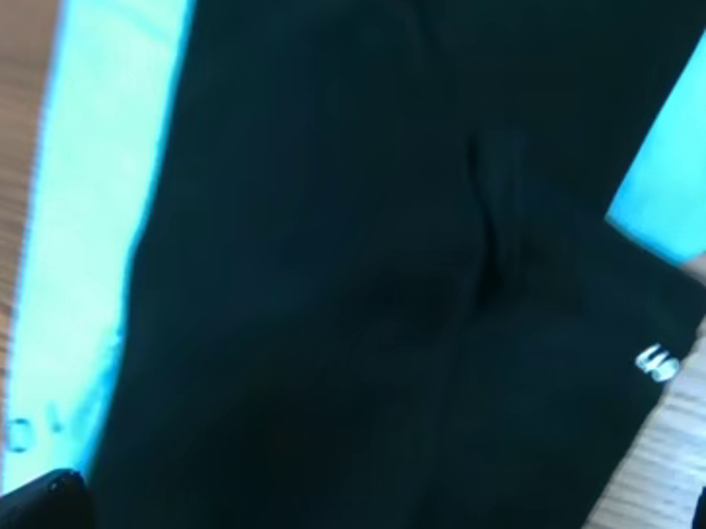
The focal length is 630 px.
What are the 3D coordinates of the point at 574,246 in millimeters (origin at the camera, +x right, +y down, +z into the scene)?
(77, -6, 213)

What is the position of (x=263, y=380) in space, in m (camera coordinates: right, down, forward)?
(-0.033, 0.043, 0.237)

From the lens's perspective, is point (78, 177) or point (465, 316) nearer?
point (465, 316)

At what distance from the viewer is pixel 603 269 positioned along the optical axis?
0.685ft

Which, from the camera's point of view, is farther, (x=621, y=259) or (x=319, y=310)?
(x=319, y=310)

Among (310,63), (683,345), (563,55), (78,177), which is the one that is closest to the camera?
(683,345)

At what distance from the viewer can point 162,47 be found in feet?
0.944

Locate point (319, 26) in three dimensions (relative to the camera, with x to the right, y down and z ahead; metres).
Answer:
(-0.013, -0.094, 0.255)

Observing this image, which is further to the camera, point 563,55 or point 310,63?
point 310,63

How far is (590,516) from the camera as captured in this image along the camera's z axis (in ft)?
0.661

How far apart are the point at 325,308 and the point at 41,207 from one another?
147mm

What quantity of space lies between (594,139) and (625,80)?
1.00 inches

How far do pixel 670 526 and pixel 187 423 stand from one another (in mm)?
172

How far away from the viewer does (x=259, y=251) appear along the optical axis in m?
0.246

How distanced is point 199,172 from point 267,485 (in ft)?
0.416

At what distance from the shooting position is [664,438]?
201 millimetres

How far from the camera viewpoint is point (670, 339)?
0.657 feet

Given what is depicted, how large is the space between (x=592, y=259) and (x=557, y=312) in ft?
0.071

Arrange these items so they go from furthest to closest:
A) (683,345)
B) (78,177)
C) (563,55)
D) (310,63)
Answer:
(78,177)
(310,63)
(563,55)
(683,345)

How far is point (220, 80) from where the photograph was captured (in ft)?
0.889

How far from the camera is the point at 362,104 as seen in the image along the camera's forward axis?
0.247m

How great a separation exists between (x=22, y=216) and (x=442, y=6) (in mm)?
207

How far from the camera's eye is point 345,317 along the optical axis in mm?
231
